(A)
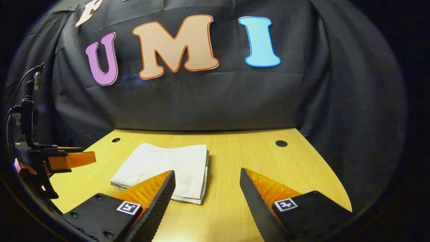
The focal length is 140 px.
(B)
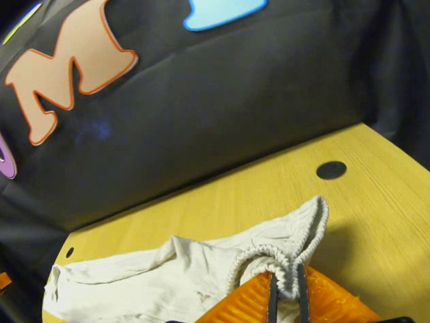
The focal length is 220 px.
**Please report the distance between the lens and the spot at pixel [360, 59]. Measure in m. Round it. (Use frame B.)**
Roughly 0.35 meters.

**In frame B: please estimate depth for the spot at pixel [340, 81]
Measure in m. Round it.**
I'd say 0.38 meters.

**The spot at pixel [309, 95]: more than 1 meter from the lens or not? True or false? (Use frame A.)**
false

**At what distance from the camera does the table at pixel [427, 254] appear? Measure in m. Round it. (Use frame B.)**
The depth is 0.13 meters.

